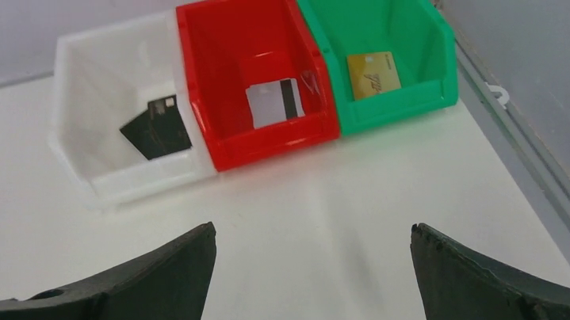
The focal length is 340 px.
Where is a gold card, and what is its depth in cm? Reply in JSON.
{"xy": [372, 74], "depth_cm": 38.6}
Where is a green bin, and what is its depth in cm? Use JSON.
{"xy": [426, 40], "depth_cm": 33.8}
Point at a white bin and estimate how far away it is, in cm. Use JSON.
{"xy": [85, 72], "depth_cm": 35.6}
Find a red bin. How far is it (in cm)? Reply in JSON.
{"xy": [219, 48], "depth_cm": 38.8}
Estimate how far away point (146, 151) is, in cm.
36.0
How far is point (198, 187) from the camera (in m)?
0.34
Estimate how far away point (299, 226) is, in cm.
31.3
